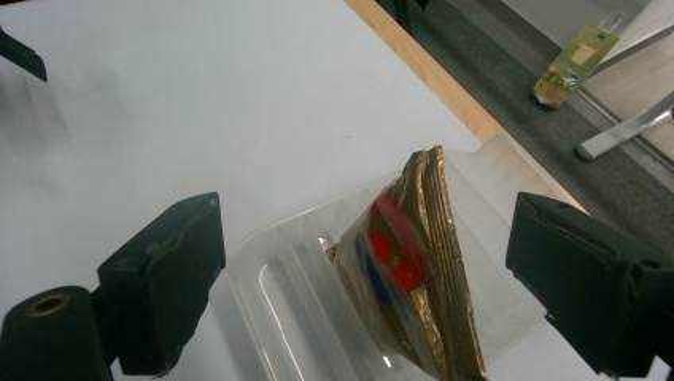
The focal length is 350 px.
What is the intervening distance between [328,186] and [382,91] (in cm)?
14.7

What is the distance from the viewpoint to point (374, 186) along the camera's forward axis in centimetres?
27.9

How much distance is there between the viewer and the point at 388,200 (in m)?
0.142

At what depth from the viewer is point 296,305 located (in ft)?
0.929

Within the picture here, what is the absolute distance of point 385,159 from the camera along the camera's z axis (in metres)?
0.364

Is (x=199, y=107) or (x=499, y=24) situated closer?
(x=199, y=107)

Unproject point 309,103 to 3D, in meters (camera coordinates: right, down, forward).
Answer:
(-0.031, -0.097, 0.389)

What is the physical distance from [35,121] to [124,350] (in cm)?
39.0

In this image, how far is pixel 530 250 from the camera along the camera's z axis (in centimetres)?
8.4

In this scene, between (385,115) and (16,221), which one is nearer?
(16,221)

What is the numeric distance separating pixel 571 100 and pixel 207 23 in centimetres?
141.2

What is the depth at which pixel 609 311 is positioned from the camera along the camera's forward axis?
6.3 centimetres

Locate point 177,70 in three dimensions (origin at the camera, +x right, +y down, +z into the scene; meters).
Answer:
(-0.181, -0.136, 0.391)

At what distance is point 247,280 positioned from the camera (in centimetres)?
28.9

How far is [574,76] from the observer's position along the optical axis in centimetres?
120.5

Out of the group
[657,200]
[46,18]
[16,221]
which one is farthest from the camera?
[657,200]

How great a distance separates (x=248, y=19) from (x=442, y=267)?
43.7cm
